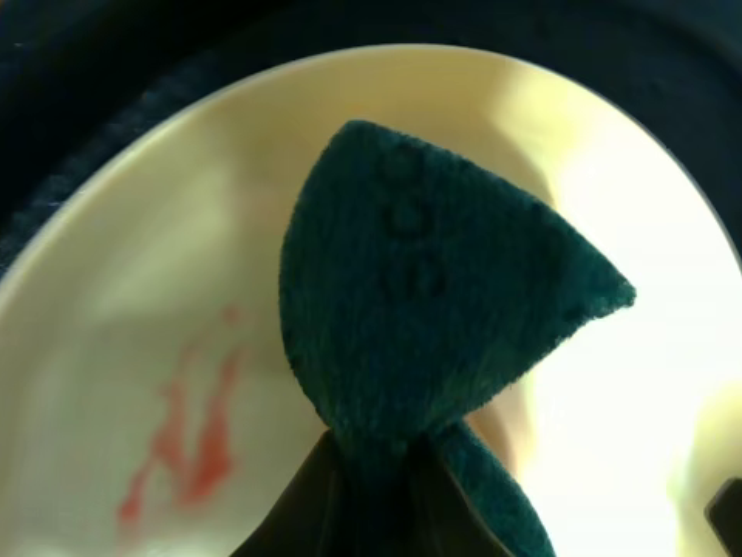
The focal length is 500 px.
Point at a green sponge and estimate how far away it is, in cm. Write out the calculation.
Location: (442, 279)
Edges: (377, 492), (502, 180)
Size in pixels = sqrt((502 - 377)^2 + (492 - 180)^2) = 336 px
Physical size ≈ 5.5 cm
Depth = focal length * physical size / size in pixels = 500 * 5.5 / 336 = 8.2 cm
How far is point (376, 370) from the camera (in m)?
0.08
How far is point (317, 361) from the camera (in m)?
0.08
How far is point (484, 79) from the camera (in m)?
0.11
